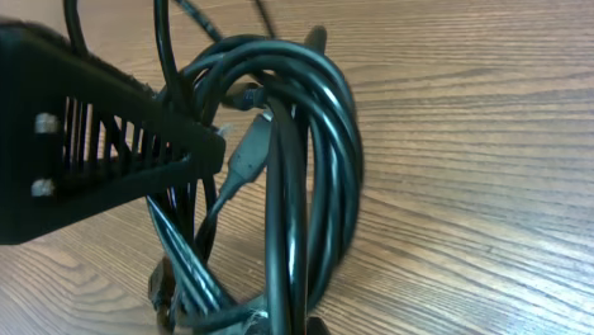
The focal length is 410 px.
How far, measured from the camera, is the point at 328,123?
11.9cm

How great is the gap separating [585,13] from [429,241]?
0.20 meters

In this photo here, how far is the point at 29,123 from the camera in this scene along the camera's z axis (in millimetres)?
120

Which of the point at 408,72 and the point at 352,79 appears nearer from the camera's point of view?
the point at 408,72

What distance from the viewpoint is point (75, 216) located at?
0.14 metres

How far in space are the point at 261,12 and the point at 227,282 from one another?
309 mm

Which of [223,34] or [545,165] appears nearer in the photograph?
[545,165]

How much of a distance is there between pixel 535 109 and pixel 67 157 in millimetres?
291

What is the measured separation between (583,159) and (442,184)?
0.09m

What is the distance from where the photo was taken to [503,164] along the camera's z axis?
28.4 cm

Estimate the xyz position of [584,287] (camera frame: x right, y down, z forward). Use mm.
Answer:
(165, 69, 230)

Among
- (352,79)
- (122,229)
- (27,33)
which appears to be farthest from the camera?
(122,229)

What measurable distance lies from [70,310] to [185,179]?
386mm

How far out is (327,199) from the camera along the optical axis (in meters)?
0.12

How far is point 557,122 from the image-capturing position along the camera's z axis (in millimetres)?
279

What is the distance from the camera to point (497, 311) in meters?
0.25

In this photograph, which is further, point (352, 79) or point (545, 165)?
point (352, 79)

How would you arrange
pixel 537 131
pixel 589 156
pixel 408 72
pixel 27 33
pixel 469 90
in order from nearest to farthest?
1. pixel 27 33
2. pixel 589 156
3. pixel 537 131
4. pixel 469 90
5. pixel 408 72

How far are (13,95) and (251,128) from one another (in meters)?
0.08

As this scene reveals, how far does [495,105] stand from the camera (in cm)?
30.6

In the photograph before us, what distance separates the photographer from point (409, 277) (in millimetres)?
281

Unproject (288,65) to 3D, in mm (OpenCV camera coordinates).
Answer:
(-3, -32, 130)

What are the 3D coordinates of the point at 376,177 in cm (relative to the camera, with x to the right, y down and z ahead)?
(6.4, 0.8, 32.9)
